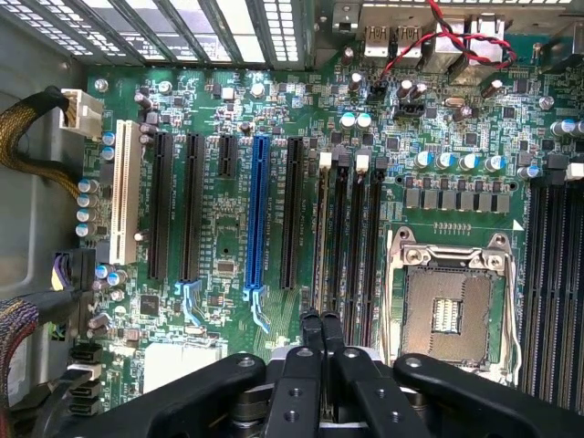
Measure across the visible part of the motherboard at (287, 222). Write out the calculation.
Physical size ≈ 27.1 cm
Endpoints: (78, 235), (529, 209)
Apparent size = √((529 − 78)² + (235 − 209)²) = 452 px
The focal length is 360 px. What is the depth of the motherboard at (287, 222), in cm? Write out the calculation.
Distance from the camera = focal length × physical size ÷ apparent size = 360 × 27.1 ÷ 452 = 21.6 cm
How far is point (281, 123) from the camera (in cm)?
21.9
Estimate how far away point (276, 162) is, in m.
0.22
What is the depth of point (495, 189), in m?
0.21
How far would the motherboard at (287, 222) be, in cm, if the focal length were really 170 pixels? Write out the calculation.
Distance from the camera = focal length × physical size ÷ apparent size = 170 × 27.1 ÷ 452 = 10.2 cm
